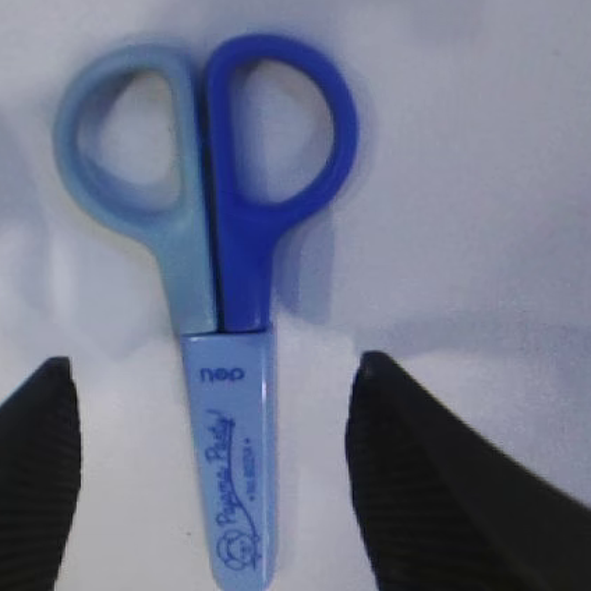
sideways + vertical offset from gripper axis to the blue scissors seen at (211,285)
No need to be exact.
right: 0cm, then up: 1cm
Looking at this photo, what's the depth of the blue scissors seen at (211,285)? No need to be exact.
13cm
